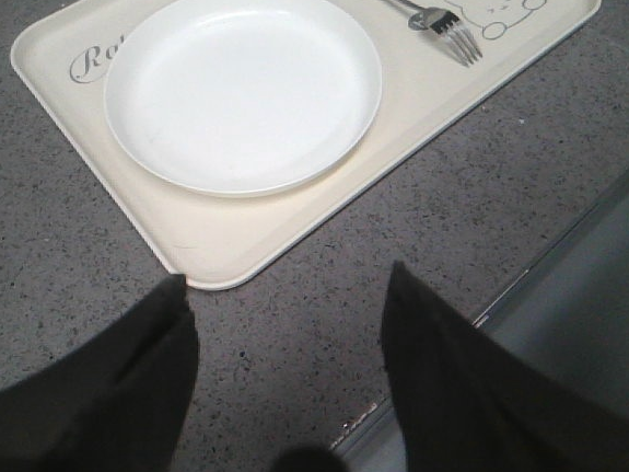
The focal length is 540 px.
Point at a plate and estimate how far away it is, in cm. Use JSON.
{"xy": [243, 90], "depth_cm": 37.3}
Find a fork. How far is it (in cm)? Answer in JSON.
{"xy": [435, 19], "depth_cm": 39.6}
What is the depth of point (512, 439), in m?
0.068
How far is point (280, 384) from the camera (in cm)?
27.0
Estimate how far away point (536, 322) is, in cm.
28.1
